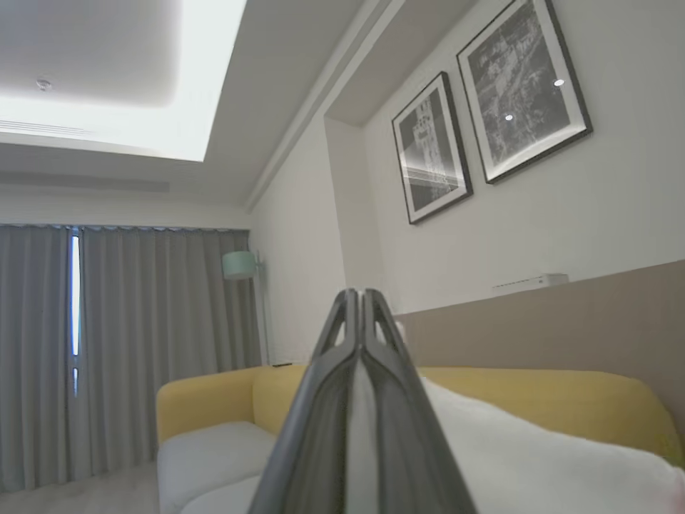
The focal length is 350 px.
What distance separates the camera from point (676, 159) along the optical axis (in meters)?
0.86

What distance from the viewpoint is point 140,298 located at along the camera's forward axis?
3.09 meters

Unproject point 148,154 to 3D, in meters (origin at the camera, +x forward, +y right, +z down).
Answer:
(2.625, -1.429, -0.753)

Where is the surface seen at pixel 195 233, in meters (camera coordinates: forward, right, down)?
(3.468, -1.431, -0.225)

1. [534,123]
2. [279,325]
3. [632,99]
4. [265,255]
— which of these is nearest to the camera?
[632,99]

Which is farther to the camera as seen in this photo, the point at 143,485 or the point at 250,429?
the point at 143,485

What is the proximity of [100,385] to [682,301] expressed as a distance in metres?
3.52

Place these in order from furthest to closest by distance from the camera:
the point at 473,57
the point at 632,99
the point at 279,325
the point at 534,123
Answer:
the point at 279,325, the point at 473,57, the point at 534,123, the point at 632,99

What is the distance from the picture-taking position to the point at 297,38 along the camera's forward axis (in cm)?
183.5

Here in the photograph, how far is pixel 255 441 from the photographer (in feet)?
5.60

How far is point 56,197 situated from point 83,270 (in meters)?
0.66

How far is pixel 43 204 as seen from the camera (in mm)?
2898

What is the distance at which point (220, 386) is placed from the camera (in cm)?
239.1

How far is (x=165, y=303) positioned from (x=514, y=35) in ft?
10.44

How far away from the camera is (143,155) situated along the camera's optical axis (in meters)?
2.69

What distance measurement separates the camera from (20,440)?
245.7cm

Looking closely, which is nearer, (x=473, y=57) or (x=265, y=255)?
(x=473, y=57)

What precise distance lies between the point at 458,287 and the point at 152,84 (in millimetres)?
2173

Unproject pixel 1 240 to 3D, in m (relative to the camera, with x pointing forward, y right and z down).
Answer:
(2.751, -2.699, -0.128)

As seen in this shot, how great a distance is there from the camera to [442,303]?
5.310 ft

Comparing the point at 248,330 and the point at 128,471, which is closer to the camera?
the point at 128,471

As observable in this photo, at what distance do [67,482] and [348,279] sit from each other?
2.61 m

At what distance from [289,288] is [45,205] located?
2.17 metres
